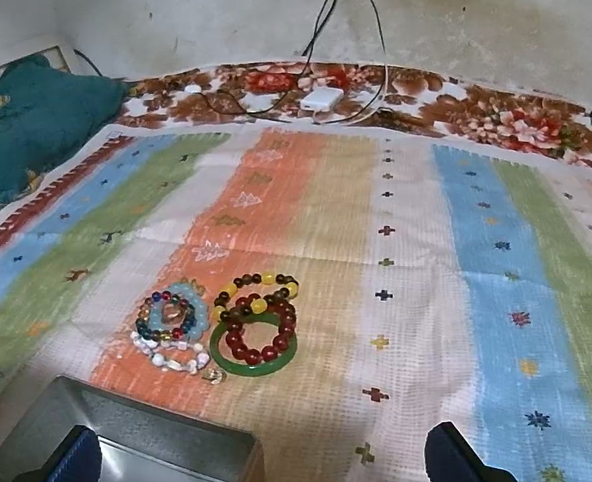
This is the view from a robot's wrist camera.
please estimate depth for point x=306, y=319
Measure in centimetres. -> 35.2 cm
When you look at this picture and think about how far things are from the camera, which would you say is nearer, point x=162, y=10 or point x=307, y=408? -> point x=307, y=408
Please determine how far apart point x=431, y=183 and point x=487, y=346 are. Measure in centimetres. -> 32.6 cm
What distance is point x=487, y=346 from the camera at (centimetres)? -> 31.7 cm
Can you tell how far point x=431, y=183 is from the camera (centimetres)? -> 59.0 cm
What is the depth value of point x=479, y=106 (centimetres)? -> 86.7 cm
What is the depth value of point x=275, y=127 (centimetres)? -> 79.7 cm
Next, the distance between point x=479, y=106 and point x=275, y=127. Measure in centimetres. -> 48.7 cm
